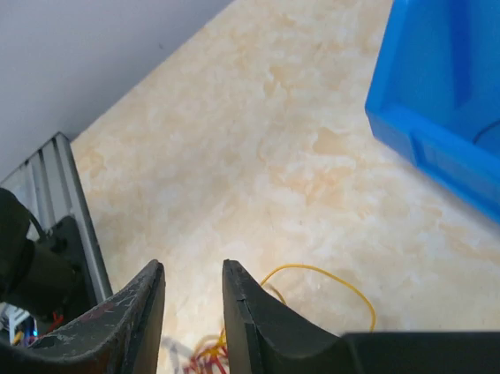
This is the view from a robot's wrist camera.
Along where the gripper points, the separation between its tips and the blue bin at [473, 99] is 159 mm.
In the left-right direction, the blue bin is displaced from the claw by 199 mm to the right.
